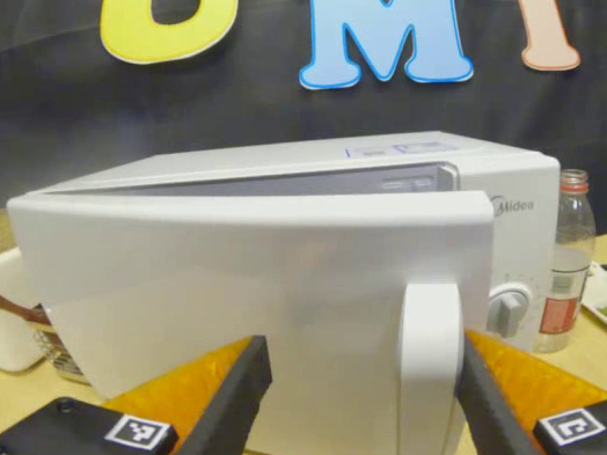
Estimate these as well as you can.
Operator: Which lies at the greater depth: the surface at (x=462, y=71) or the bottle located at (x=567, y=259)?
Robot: The surface at (x=462, y=71) is farther.
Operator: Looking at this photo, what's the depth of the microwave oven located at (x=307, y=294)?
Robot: The depth is 16.2 cm.
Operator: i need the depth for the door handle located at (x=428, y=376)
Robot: Roughly 12.2 cm.
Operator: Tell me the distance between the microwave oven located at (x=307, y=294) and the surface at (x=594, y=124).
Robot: approx 86.4 cm
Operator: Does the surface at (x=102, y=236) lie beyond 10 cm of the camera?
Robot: Yes.
